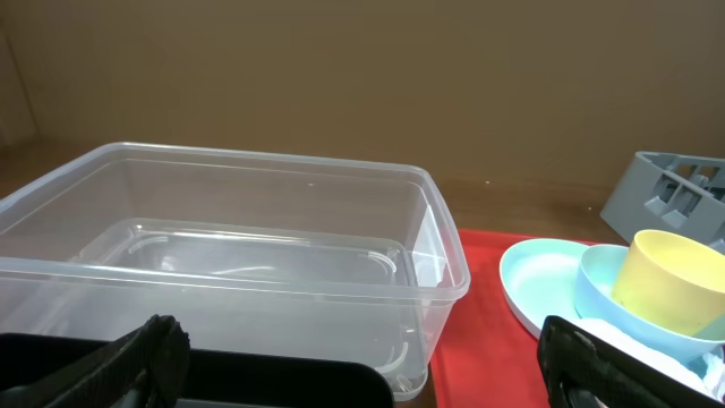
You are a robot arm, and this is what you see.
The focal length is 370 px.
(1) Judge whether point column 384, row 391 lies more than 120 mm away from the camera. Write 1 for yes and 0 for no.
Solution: 1
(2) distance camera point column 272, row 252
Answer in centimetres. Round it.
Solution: 40 cm.
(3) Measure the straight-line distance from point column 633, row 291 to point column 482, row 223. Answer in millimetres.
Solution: 211 mm.
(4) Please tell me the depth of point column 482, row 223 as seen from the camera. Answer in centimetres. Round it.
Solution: 49 cm.
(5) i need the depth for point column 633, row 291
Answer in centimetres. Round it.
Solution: 30 cm.
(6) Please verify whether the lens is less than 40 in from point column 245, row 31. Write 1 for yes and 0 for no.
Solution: 1
